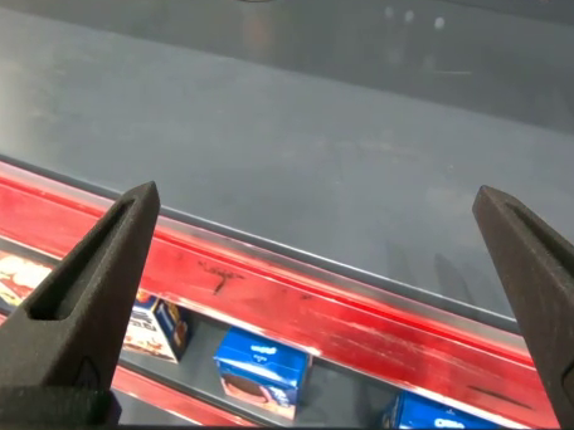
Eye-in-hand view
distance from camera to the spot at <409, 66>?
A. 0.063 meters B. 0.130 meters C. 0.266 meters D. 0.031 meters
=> C.
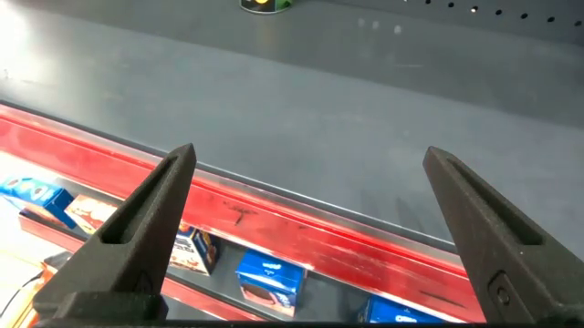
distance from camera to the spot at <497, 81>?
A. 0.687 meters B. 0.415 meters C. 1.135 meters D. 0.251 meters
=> D.
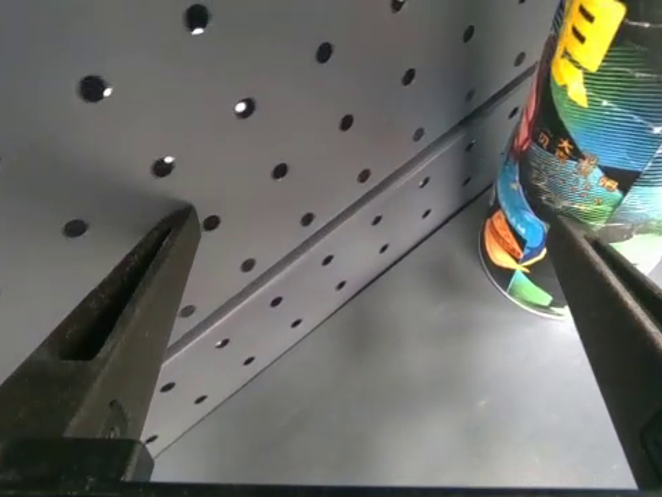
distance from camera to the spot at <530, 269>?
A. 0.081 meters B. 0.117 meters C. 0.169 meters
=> C.
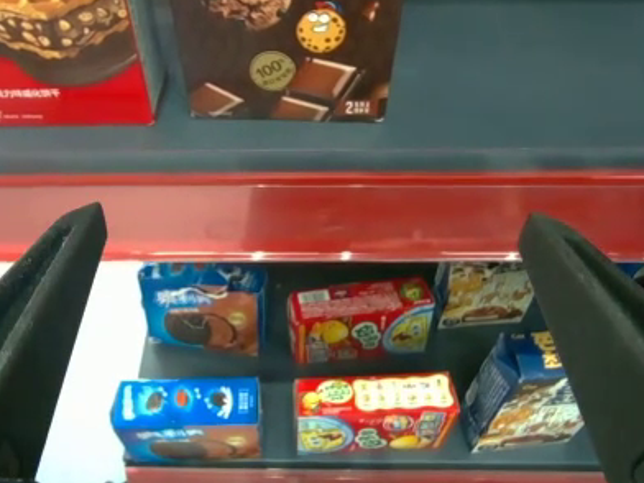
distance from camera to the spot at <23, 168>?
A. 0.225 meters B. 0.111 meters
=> A.
